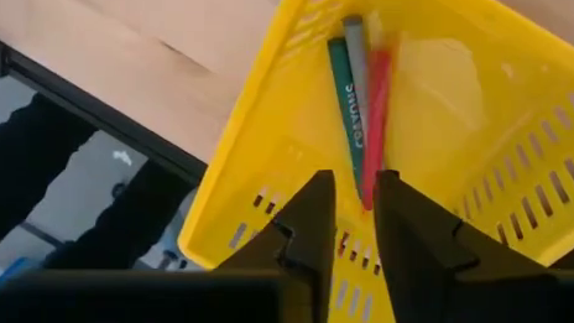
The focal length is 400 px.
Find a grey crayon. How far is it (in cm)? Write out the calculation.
Pixel: (354, 24)
Opposite edges: (351, 15), (367, 109)
Apparent span = √((367 - 351)² + (109 - 15)²) = 95 px
Actual span ≈ 4.0 cm
Distance = focal length · actual span / apparent span = 400 · 4.0 / 95 = 16.8 cm
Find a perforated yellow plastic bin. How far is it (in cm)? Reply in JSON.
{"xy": [533, 140], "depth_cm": 15.4}
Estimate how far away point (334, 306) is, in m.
0.184
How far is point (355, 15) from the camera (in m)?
0.160
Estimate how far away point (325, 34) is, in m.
0.160
